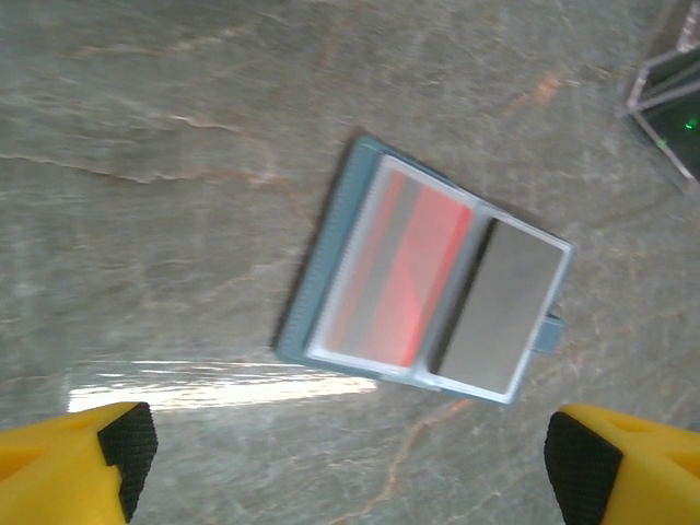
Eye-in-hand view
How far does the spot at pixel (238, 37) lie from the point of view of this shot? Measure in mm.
157 mm
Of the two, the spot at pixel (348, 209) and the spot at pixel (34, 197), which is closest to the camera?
the spot at pixel (34, 197)
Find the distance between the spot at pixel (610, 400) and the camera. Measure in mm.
319 mm
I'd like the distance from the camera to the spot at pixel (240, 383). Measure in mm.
189 mm
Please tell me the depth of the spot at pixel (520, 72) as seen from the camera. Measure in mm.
216 mm
